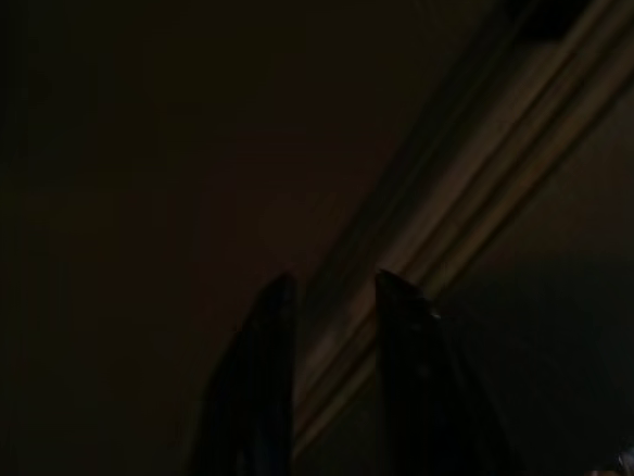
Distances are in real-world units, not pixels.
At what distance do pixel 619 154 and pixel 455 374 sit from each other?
0.184 feet

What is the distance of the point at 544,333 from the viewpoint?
0.10 m

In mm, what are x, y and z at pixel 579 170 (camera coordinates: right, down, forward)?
(54, -14, 90)

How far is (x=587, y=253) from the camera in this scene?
93mm

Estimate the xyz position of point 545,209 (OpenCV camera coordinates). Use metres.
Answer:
(0.049, -0.006, 0.094)

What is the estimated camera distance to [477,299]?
0.334ft

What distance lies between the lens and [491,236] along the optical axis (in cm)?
10.0

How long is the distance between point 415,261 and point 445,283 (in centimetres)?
1.1

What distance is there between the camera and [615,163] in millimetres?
88

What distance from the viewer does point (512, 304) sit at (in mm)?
100

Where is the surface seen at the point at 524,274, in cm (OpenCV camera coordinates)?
(4.7, 0.8, 9.8)

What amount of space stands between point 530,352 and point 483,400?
0.04m

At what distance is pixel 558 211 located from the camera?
9.3cm

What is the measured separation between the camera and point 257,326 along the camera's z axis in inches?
3.21

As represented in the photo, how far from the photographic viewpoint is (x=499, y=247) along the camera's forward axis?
0.10 m
